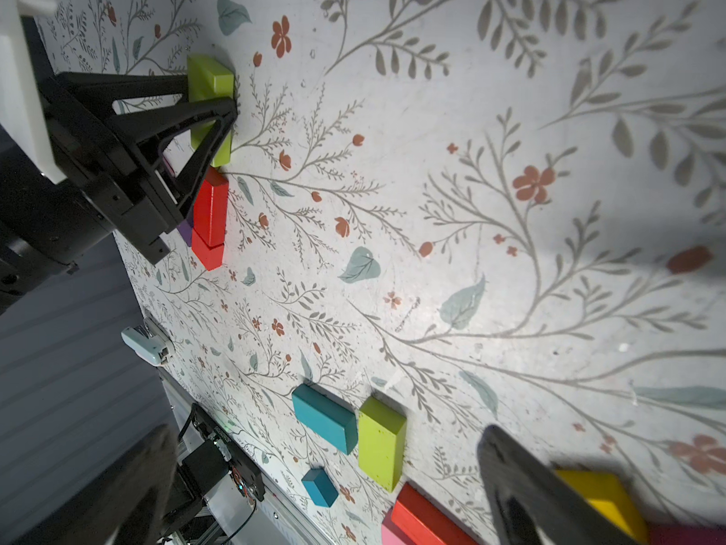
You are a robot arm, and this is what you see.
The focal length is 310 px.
Question: The surface at <482, 34> is how far from the camera? I need it in inches. A rough figure will do. Leave out the unit.
Answer: 4

Question: The surface at <559, 495> from the surface at <412, 114>, distance? I need it in inches. A rough figure will do. Leave out the unit.
Answer: 5

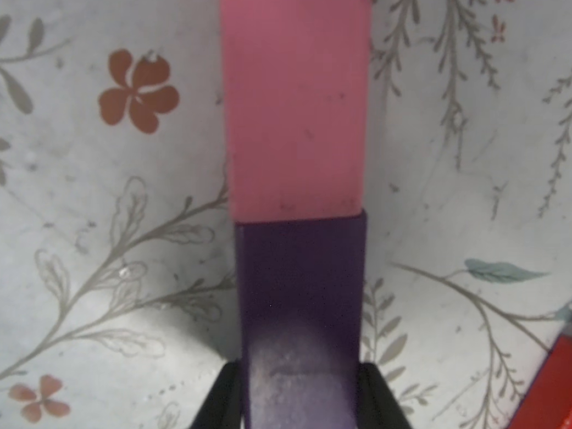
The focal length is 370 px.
Question: The surface at <474, 186> is how far from the camera? I need it in inches. A rough figure will do. Leave out the unit.
Answer: 4

Question: The surface at <384, 343> from the surface at <474, 186>, distance? I need it in inches. A rough figure will do. Leave out the unit.
Answer: 2

